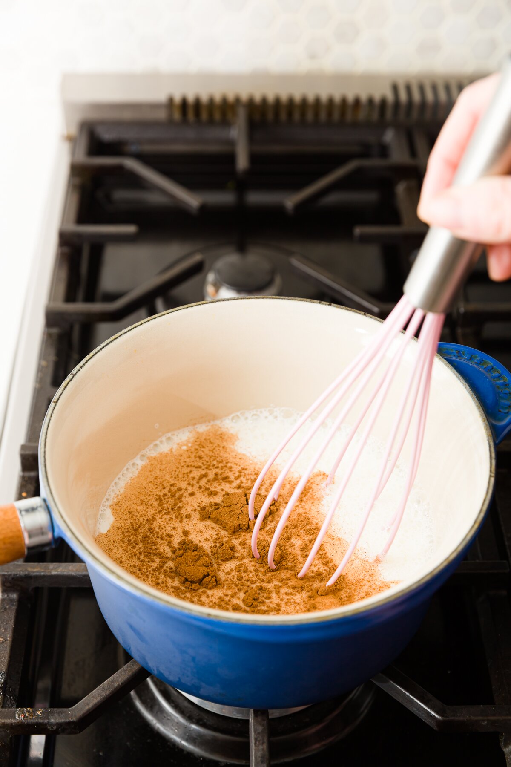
the enamel pot rim measured width: 16.8 cm
camera depth of the enamel pot rim: 43.7 cm
